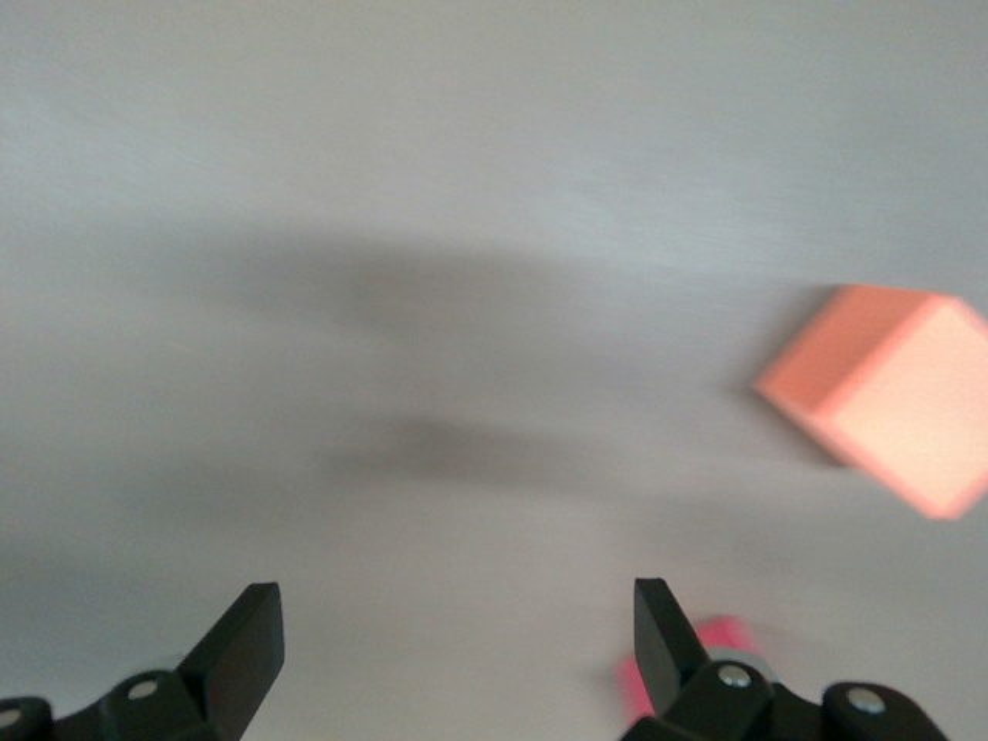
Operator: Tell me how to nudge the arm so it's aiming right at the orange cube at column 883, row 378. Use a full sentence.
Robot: The alignment correction needed for the orange cube at column 883, row 378 in the end effector's frame is 14.6 cm to the right and 5.2 cm up.
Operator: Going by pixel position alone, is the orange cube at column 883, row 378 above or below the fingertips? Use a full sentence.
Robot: In the 2D image, the orange cube at column 883, row 378 is above the fingertips.
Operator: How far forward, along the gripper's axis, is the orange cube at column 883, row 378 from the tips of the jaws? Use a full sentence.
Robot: Counting only the direction the gripper points, the orange cube at column 883, row 378 is ahead of the jaw tips by 4.8 cm.
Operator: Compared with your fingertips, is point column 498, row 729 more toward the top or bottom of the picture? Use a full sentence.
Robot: Point column 498, row 729 is closer to the bottom edge than the fingertips.
